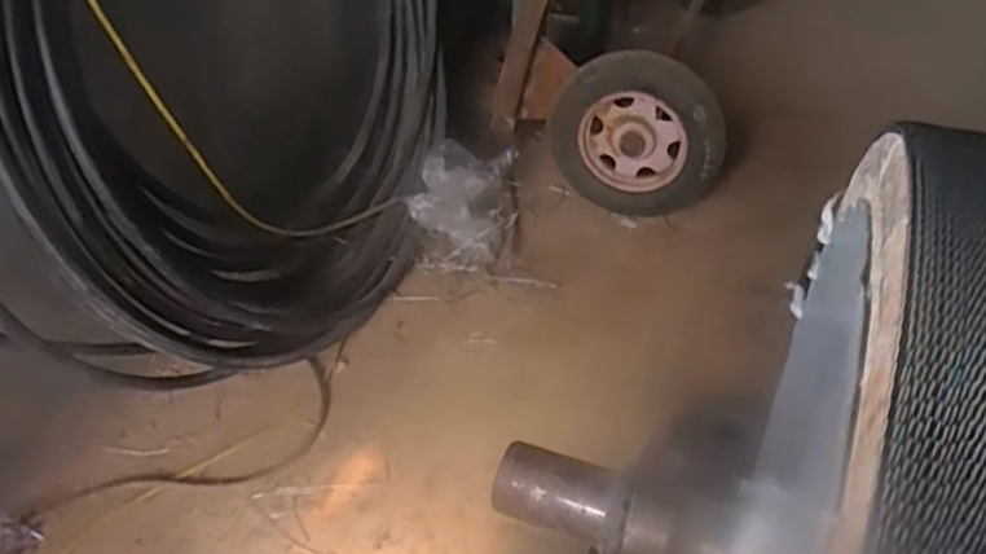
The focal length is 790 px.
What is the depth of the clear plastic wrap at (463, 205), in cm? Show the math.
Edge pixels: (452, 139), (452, 270)
Real size ≈ 26.2 cm
Size in pixels = 270 − 139 = 131 px
Distance from the camera = focal length × real size ÷ size in pixels = 790 × 26.2 ÷ 131 = 158.0 cm
